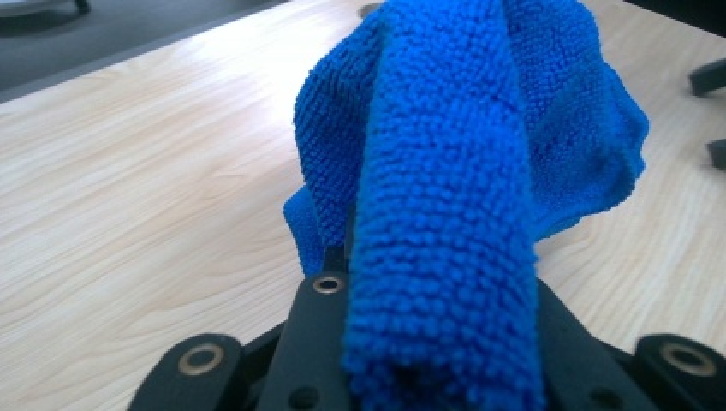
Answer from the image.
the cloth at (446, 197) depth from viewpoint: 64 millimetres
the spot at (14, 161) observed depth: 253 millimetres
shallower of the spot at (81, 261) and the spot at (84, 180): the spot at (81, 261)
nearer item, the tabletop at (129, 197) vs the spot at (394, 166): the spot at (394, 166)
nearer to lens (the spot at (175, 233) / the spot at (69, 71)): the spot at (175, 233)
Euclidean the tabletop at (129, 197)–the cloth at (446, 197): 242 millimetres
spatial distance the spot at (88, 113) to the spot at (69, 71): 1324 millimetres
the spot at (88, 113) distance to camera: 286 millimetres
